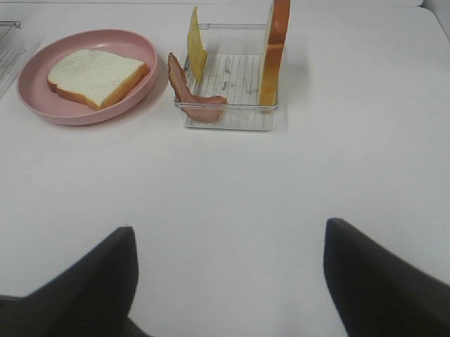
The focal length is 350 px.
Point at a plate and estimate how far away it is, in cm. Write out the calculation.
Location: (58, 110)
Opposite edges: (21, 100), (156, 54)
Size in pixels = sqrt((156 - 21)^2 + (100 - 54)^2) = 143 px
Real size: about 20.1 cm
Depth = focal length * real size / size in pixels = 350 * 20.1 / 143 = 49.2 cm
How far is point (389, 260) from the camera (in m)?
0.089
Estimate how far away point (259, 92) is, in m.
0.479
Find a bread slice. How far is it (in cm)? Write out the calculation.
Location: (94, 78)
Opposite edges: (52, 67), (131, 88)
Size in pixels = sqrt((131 - 52)^2 + (88 - 67)^2) = 82 px
Real size: about 12.9 cm
Depth = focal length * real size / size in pixels = 350 * 12.9 / 82 = 55.1 cm
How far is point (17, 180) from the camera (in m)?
0.437
